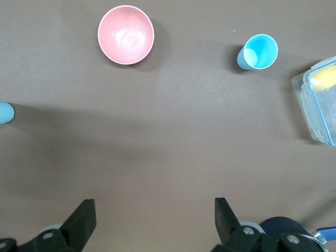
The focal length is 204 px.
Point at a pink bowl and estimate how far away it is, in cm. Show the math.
Position in the image: (126, 35)
Opposite edges: (98, 35), (154, 35)
Span in pixels = 154 - 98 = 56 px
Real span ≈ 13.4 cm
Depth = focal length · real span / span in pixels = 204 · 13.4 / 56 = 48.8 cm
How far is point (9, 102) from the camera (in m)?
0.558
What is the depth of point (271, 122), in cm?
55.2
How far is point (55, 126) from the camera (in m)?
0.564
